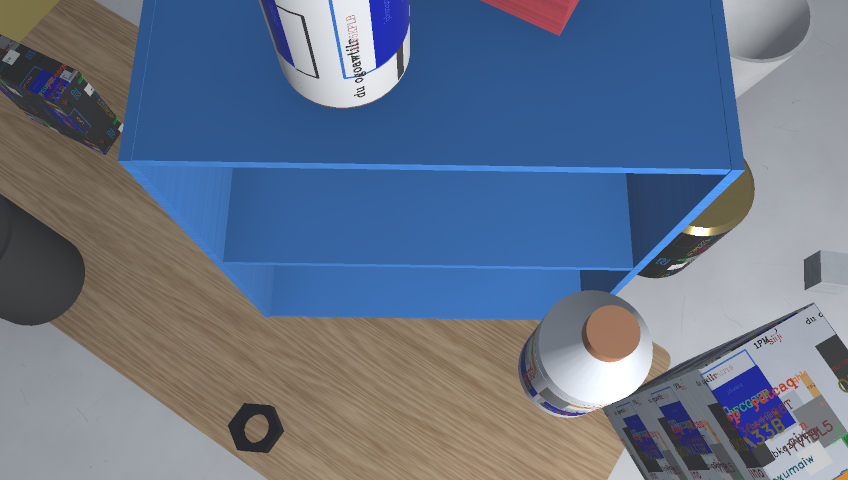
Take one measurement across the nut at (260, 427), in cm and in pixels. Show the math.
Physical size ≈ 3.9 cm
Edges: (228, 425), (283, 430)
Size in the image = √((283 − 228)² + (430 − 425)²) = 55 px
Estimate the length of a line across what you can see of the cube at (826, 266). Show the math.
Physical size ≈ 3.2 cm
Edges: (826, 251), (826, 293)
Size in the image = 293 − 251 = 42 px
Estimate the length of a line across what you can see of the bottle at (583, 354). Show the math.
Physical size ≈ 6.7 cm
Edges: (557, 302), (608, 404)
Size in the image = √((608 − 557)² + (404 − 302)²) = 114 px
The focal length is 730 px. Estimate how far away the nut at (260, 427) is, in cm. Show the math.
Distance from the camera = focal length × physical size / size in the image = 730 × 3.9 / 55 = 51.8 cm
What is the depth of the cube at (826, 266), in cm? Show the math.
Distance from the camera = focal length × physical size / size in the image = 730 × 3.2 / 42 = 55.6 cm
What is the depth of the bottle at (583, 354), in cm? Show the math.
Distance from the camera = focal length × physical size / size in the image = 730 × 6.7 / 114 = 42.9 cm
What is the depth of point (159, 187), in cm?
31.6
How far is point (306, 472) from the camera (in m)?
0.519
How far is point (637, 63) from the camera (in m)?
0.300
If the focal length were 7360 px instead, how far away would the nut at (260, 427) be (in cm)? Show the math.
Distance from the camera = focal length × physical size / size in the image = 7360 × 3.9 / 55 = 521.9 cm
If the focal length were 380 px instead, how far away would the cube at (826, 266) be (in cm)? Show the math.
Distance from the camera = focal length × physical size / size in the image = 380 × 3.2 / 42 = 29.0 cm
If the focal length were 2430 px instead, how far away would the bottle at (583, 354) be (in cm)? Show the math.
Distance from the camera = focal length × physical size / size in the image = 2430 × 6.7 / 114 = 142.8 cm
